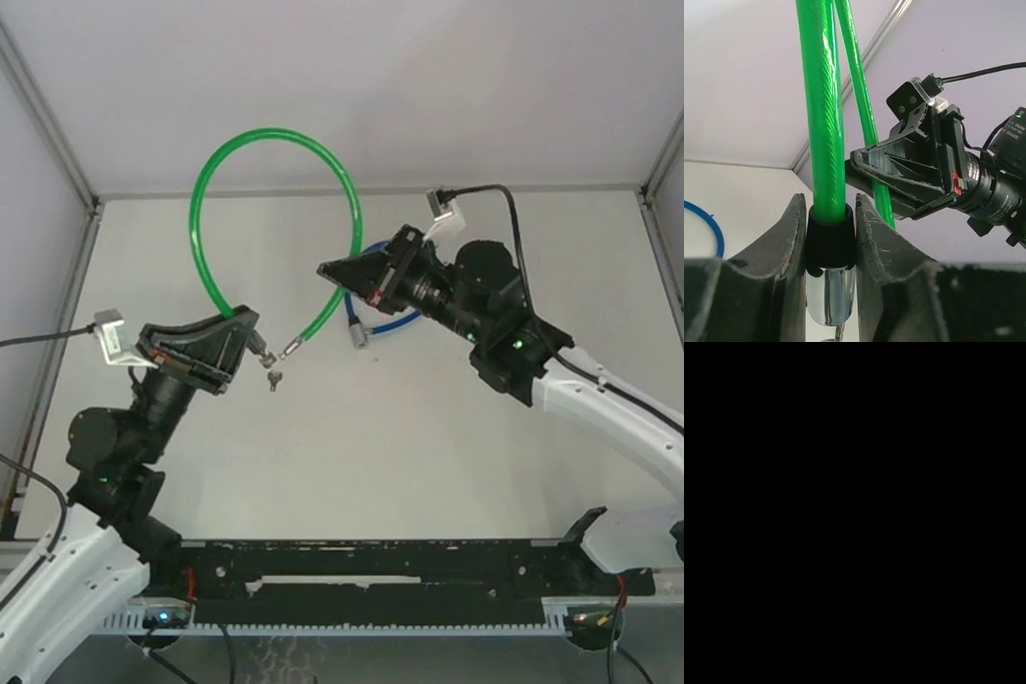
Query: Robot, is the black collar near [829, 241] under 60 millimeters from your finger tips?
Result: Yes
